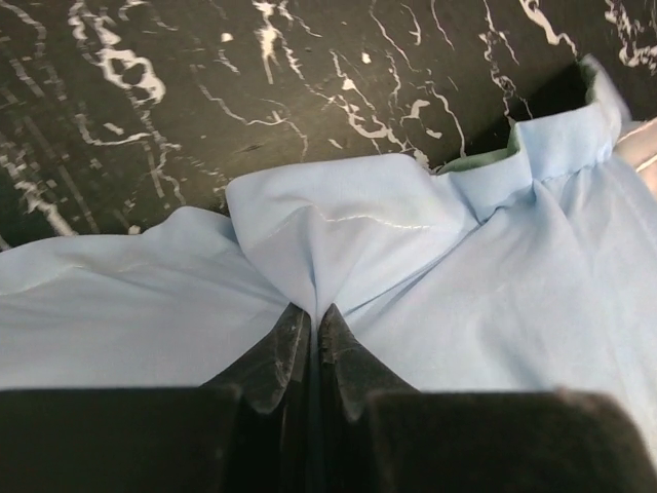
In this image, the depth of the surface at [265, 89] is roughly 0.285m.
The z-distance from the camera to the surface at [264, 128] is 0.288m.
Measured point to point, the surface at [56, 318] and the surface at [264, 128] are 0.162m apart.
